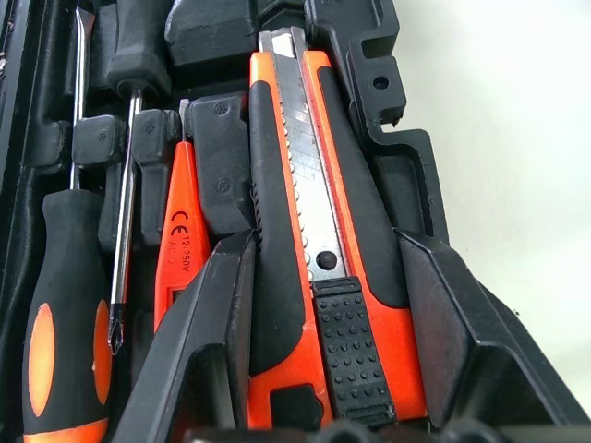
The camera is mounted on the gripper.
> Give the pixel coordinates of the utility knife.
(308, 232)
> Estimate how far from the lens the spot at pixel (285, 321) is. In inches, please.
3.5 in or so.
